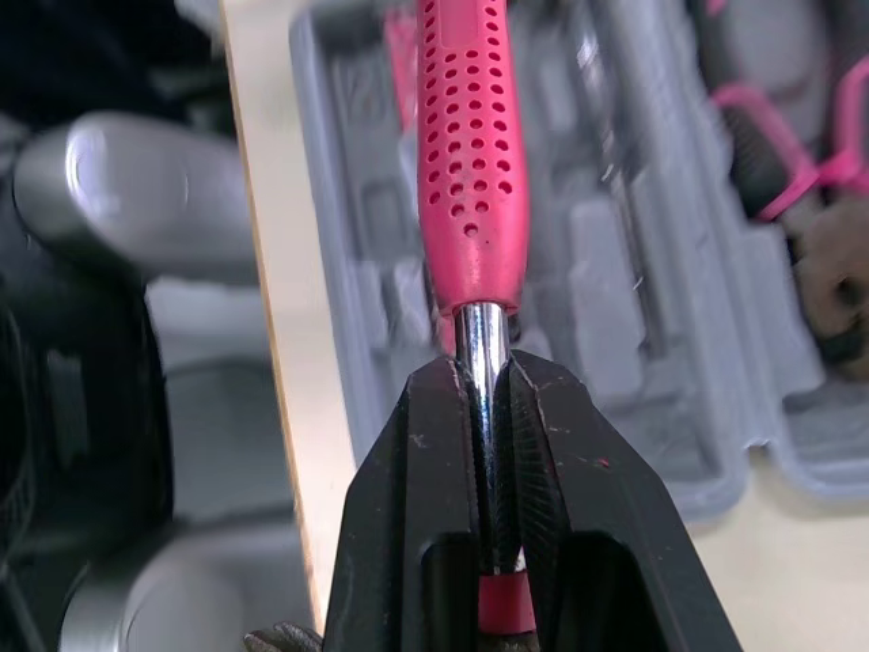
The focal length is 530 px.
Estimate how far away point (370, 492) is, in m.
0.064
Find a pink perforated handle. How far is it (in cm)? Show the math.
Position in the image: (471, 156)
Endpoints: (420, 158), (521, 152)
Span in the image = sqrt((521 - 420)**2 + (158 - 152)**2) = 101 px
True span ~ 2.0 cm
Distance from the camera = focal length * true span / span in the image = 530 * 2.0 / 101 = 10.5 cm
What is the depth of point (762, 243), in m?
0.164
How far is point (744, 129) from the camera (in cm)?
16.7
